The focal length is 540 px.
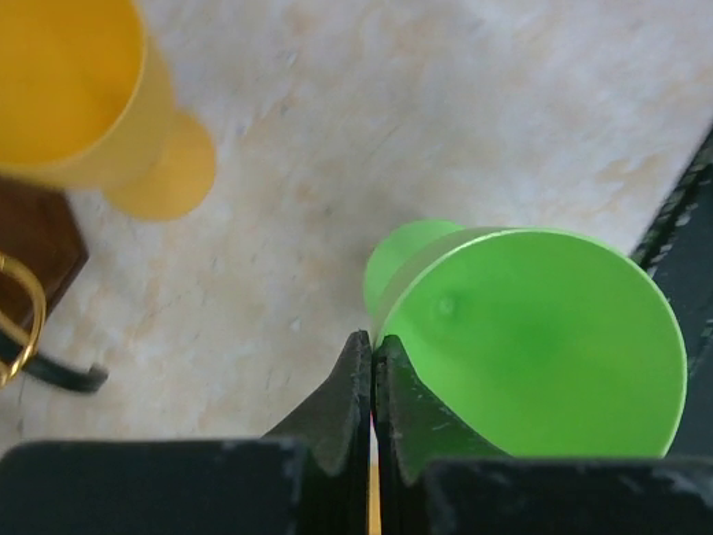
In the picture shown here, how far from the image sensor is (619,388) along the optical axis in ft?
0.509

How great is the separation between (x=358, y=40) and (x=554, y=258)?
25.1cm

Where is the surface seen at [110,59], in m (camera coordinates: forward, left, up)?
(0.237, 0.107, 0.090)

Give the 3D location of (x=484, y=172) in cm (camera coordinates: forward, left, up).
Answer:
(35.8, -8.6, 6.4)

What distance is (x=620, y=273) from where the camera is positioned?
0.470 feet

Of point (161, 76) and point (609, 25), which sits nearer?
point (161, 76)

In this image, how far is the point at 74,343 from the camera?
13.10 inches

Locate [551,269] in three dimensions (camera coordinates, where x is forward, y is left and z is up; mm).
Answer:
(165, -61, -1)

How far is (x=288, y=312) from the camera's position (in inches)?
13.54

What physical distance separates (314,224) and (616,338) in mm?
223

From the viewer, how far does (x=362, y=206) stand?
0.351 meters

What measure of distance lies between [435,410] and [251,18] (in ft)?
1.077

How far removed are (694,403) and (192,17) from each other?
42.4cm

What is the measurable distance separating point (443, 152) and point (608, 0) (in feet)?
0.535

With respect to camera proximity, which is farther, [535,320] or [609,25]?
[609,25]

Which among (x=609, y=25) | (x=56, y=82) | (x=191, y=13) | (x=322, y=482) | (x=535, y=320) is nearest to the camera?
(x=322, y=482)

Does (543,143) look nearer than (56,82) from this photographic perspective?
No

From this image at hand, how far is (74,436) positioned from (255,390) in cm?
11.3

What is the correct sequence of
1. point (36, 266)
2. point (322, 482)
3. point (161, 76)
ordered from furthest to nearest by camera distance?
1. point (36, 266)
2. point (161, 76)
3. point (322, 482)

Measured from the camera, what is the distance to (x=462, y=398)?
197mm

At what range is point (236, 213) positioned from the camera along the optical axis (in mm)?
344

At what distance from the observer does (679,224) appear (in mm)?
366

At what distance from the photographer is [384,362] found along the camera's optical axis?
0.398 feet
